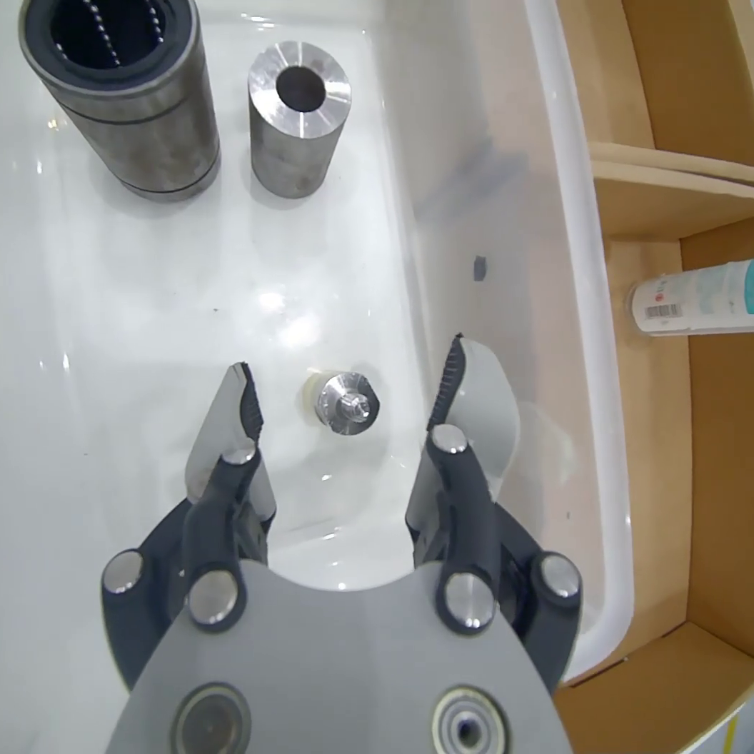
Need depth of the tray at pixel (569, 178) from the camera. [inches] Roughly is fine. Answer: 4 inches
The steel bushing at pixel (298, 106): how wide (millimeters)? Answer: 36 millimeters
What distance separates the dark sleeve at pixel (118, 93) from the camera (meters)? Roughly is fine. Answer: 0.09 meters
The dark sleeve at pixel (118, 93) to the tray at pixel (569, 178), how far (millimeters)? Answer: 132 millimeters
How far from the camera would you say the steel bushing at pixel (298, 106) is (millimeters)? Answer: 134 millimeters
